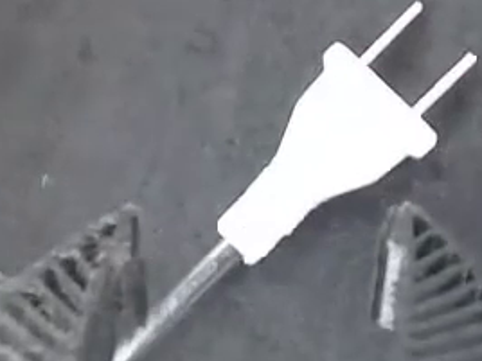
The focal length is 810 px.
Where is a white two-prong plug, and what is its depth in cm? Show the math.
Pixel: (342, 144)
Endpoints: (299, 98), (379, 178)
Apparent size = sqrt((379 - 299)^2 + (178 - 98)^2) = 113 px
Real size: about 2.1 cm
Depth = focal length * real size / apparent size = 810 * 2.1 / 113 = 15.1 cm
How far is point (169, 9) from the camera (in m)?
0.157
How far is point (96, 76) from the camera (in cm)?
16.0
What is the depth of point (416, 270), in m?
0.115
